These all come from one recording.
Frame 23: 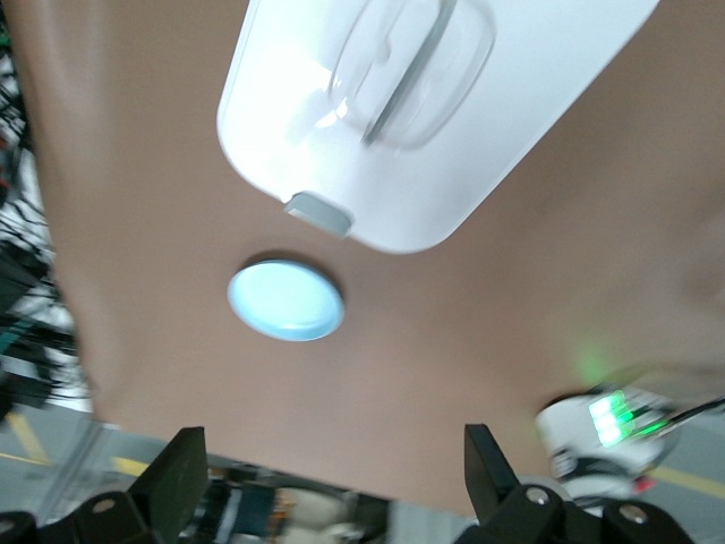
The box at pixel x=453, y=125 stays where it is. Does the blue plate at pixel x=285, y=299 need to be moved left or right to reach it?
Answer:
Right.
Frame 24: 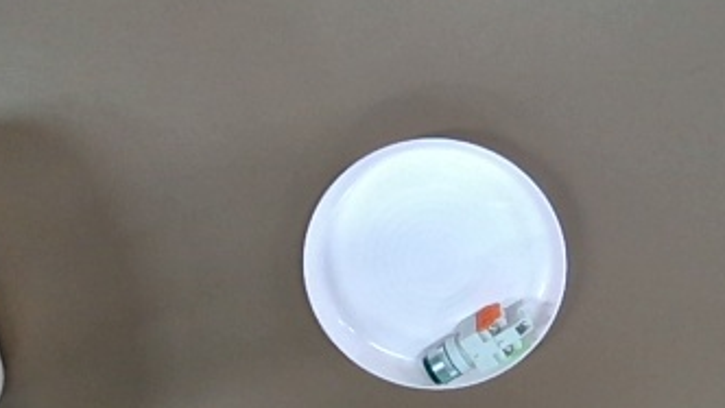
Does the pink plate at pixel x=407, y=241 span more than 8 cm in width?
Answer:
Yes.
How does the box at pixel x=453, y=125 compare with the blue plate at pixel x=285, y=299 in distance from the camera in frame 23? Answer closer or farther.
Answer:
Closer.
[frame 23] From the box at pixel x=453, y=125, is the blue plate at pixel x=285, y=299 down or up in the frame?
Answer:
Down.
